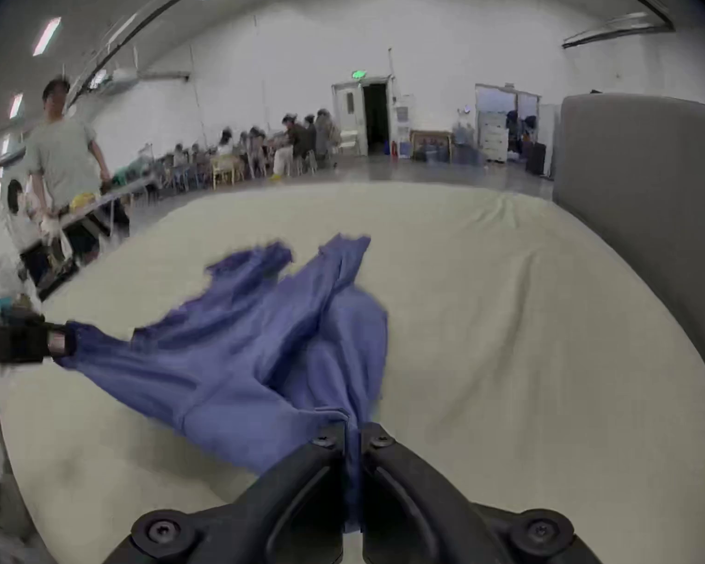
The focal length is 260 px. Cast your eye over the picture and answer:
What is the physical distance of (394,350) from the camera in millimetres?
310

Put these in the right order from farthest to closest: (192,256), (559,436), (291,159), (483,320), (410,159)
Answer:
(410,159), (291,159), (192,256), (483,320), (559,436)

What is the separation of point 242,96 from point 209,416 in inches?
337.31

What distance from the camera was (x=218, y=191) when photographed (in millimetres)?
4527

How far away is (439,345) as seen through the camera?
0.31m

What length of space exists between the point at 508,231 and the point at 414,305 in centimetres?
44.3

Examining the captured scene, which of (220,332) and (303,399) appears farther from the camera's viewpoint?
(220,332)

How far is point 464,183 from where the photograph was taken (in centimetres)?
366.7

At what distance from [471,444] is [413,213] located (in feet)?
2.14

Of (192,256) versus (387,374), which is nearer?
(387,374)

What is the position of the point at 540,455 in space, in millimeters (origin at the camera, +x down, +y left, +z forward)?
(161, -184, 172)

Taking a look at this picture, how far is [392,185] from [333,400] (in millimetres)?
1044

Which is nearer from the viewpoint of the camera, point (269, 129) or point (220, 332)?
point (220, 332)

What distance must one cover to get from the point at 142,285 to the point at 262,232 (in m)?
0.36

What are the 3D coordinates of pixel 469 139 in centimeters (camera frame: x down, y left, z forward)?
(-338.5, -271.0, 525.7)

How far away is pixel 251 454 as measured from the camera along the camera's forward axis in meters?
0.18

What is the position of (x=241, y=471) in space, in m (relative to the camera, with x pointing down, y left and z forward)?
(0.170, 0.103, 0.183)

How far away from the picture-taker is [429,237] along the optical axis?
1.945ft

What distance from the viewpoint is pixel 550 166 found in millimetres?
4594

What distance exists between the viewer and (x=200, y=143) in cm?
698.7

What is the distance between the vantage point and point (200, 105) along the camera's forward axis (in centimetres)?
624.6

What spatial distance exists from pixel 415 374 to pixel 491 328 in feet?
0.45

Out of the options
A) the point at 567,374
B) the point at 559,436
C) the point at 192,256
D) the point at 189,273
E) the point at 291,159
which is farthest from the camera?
the point at 291,159
